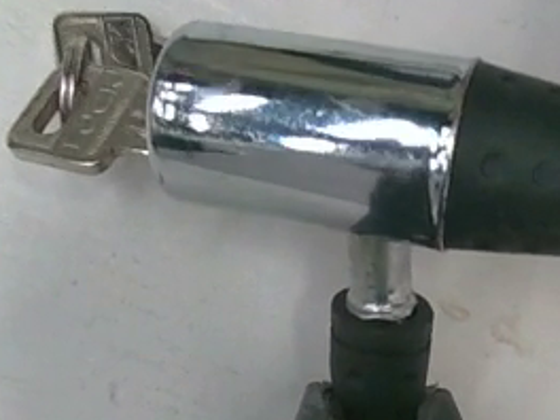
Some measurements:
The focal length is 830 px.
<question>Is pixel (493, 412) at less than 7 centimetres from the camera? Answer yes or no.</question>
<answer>no</answer>
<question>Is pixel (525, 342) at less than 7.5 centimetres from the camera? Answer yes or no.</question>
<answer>no</answer>
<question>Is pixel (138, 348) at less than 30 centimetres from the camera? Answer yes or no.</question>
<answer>yes</answer>
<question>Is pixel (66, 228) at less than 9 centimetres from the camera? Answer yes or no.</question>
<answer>no</answer>
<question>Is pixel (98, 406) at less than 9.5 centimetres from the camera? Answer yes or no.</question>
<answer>no</answer>
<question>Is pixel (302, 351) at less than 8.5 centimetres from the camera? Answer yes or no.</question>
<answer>no</answer>
